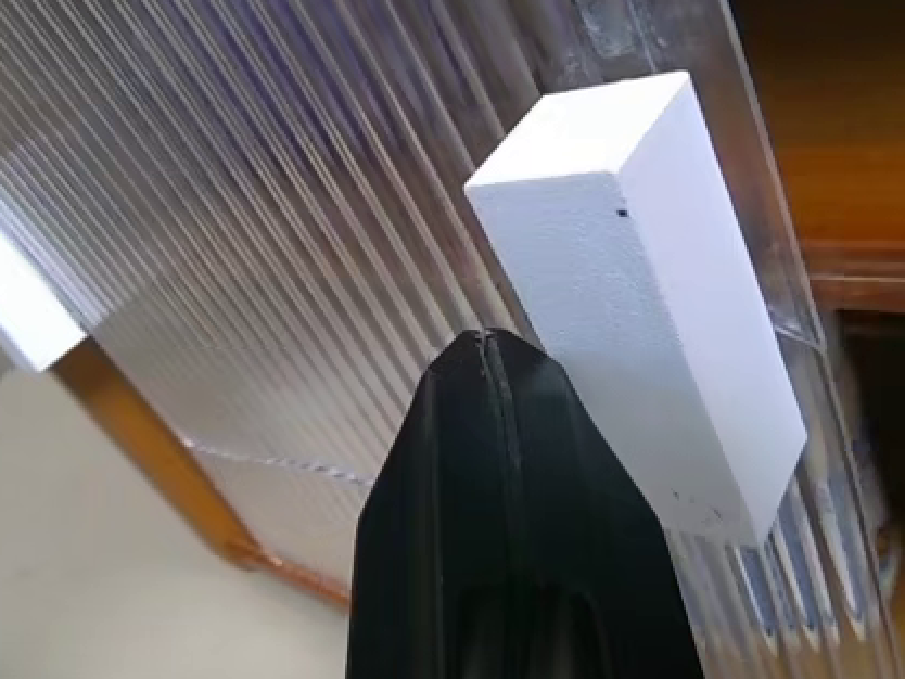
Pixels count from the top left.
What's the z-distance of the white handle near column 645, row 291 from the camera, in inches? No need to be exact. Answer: Approximately 3 in.
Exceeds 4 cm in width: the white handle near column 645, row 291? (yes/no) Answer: no
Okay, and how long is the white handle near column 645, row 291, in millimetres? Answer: It comes to about 56 mm.
